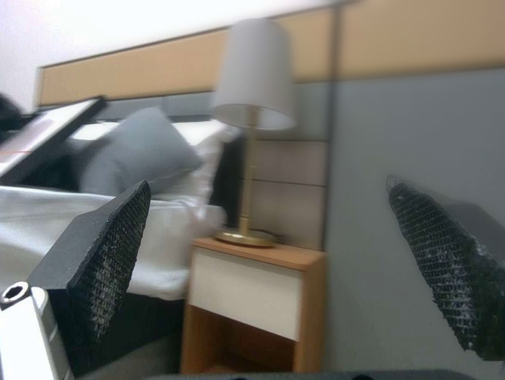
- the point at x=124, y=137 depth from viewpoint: 78.2 cm.
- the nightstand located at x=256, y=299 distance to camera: 86.3 cm.
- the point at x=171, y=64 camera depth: 127.6 cm.
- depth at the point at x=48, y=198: 55.4 cm.
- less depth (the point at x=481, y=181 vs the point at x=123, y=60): The point at x=481, y=181.
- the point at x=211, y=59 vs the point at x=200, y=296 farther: The point at x=211, y=59.
